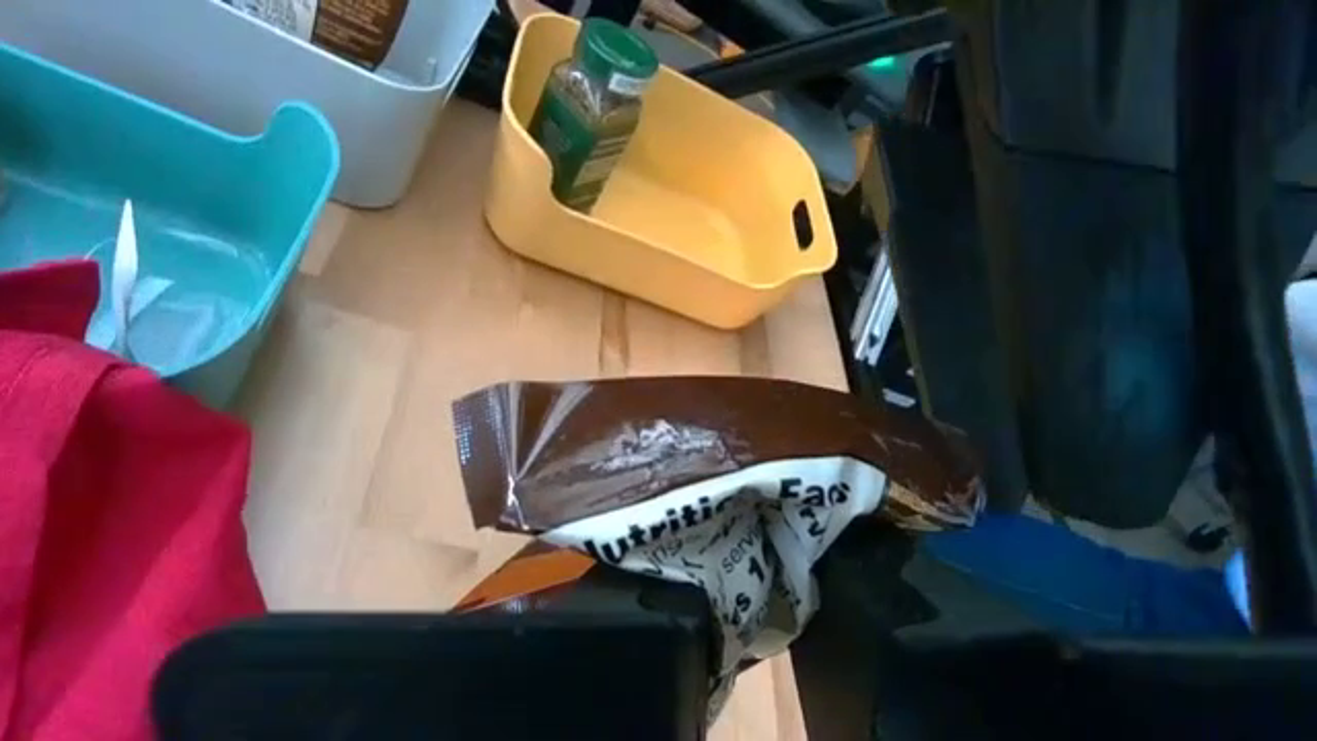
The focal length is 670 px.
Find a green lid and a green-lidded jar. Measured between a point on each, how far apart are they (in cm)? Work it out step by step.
Green lid: at (614, 52), depth ≈ 33.5 cm
Green-lidded jar: at (587, 112), depth ≈ 34.8 cm
Difference across the image ≈ 2.9 cm
Depth difference = 34.8 - 33.5 = 1.3 cm
Straight-line distance = sqrt(difference across the image^2 + depth difference^2) = sqrt(2.9^2 + 1.3^2) = 3.2 cm
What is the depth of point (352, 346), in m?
0.296
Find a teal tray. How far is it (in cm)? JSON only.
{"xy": [227, 192], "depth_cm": 27.8}
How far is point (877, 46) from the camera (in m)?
0.418
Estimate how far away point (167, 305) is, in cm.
26.2
